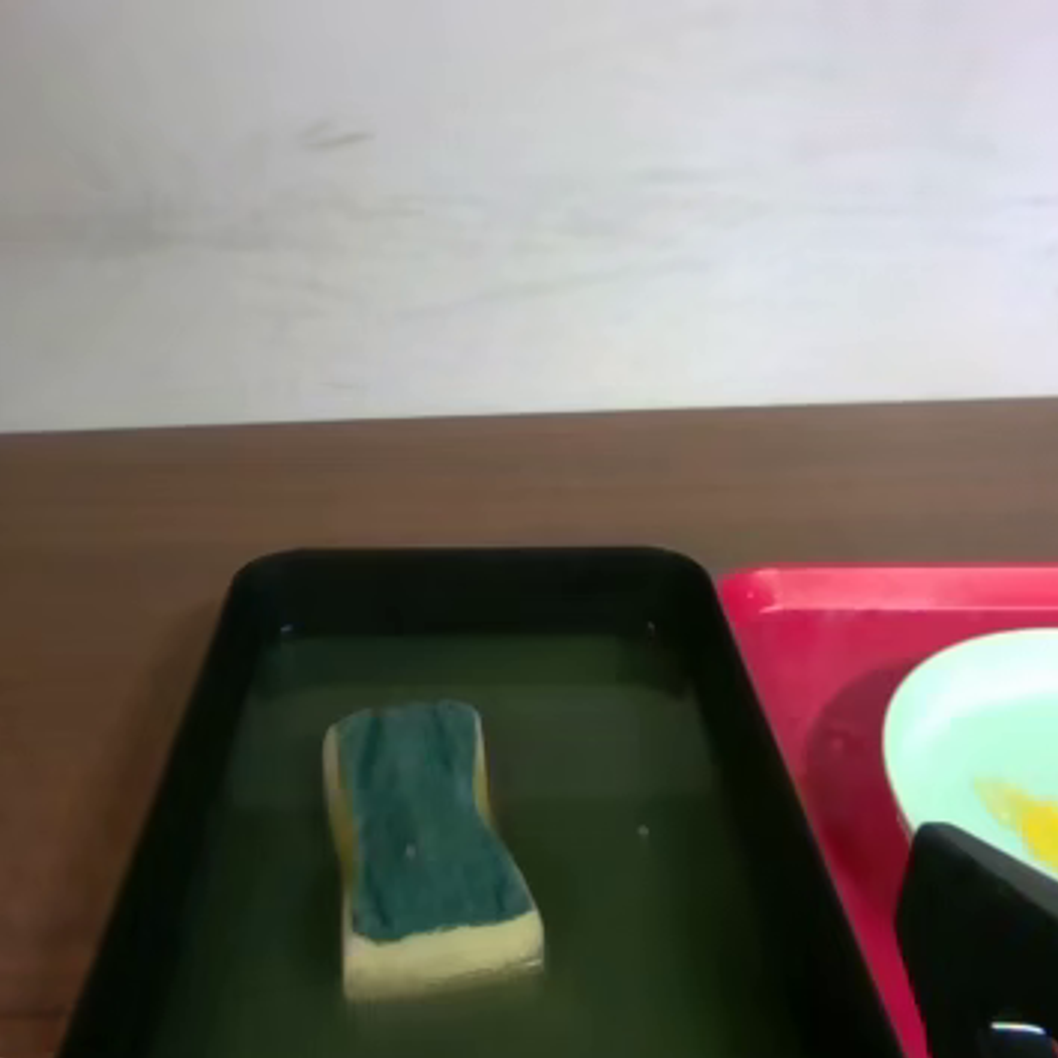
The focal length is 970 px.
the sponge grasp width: 4.8 cm.
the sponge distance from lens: 25.8 cm.
